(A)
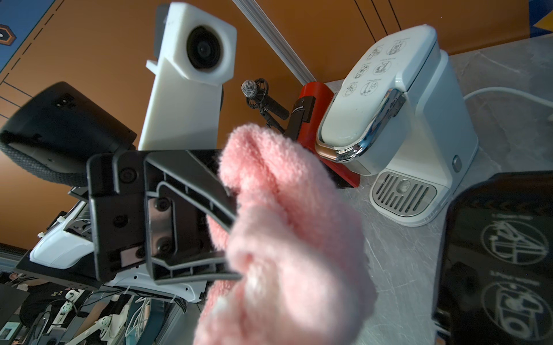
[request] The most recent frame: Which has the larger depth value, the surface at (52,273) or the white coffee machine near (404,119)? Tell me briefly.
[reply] The surface at (52,273) is the more distant one.
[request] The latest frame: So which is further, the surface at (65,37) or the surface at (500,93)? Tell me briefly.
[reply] The surface at (65,37) is more distant.
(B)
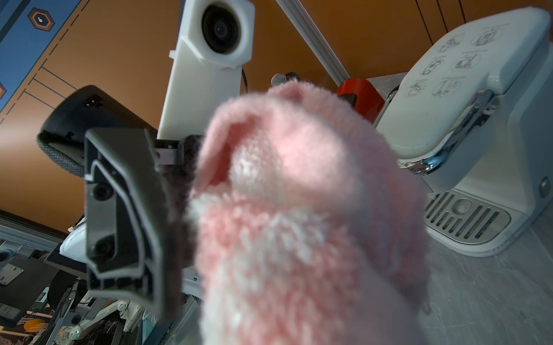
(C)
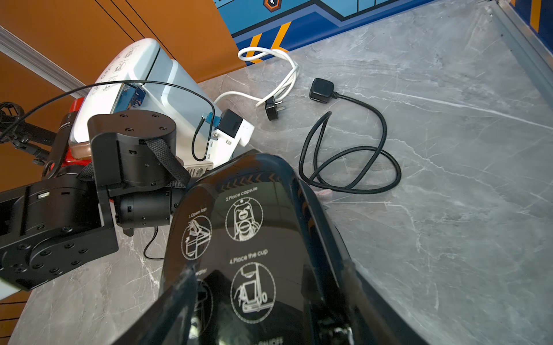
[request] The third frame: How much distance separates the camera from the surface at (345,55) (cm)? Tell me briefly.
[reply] I'd say 46.1 centimetres.
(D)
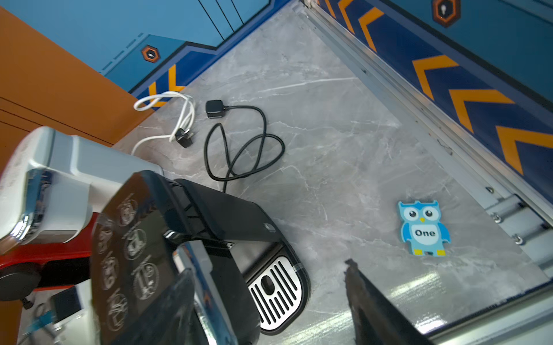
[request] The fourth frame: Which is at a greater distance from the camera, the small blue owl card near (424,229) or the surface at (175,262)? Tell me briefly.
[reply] That's the small blue owl card near (424,229).
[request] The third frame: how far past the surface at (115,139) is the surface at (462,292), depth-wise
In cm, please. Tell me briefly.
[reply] 5.7 centimetres farther.
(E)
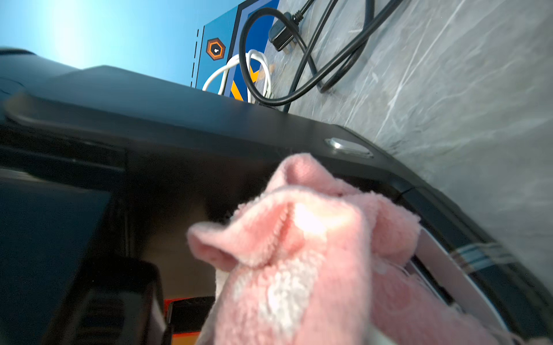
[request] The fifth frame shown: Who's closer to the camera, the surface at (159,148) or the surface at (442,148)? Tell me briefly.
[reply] The surface at (159,148), by the look of it.
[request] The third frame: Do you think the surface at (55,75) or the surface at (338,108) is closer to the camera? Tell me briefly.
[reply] The surface at (338,108) is in front.
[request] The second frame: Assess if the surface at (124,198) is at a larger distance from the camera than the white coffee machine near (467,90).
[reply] nope
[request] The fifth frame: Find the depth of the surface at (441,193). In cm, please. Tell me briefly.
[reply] I'd estimate 11.0 centimetres.
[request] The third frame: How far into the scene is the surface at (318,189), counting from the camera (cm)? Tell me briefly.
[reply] It's 34.9 centimetres away.
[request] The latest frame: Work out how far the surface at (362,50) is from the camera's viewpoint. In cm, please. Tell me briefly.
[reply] Roughly 17.8 centimetres from the viewpoint.
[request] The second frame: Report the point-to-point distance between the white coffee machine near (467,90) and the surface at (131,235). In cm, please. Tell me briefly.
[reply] My estimate is 28.4 centimetres.
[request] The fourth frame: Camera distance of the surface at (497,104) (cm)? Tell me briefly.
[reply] Close to 26.5 centimetres.
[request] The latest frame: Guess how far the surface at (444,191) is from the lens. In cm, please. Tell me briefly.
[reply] I'd say 11.1 centimetres.
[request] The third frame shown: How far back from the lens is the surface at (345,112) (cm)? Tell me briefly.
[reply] Roughly 39.4 centimetres.
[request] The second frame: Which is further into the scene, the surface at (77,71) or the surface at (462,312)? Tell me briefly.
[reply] The more distant is the surface at (77,71).
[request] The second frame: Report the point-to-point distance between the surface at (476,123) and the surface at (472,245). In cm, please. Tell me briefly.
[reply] That's roughly 20.6 centimetres.
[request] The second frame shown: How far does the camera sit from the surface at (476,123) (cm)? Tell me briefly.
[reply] That's 18.4 centimetres.
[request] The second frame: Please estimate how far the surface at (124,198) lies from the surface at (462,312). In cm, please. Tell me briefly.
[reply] About 42.4 centimetres, straight-line.
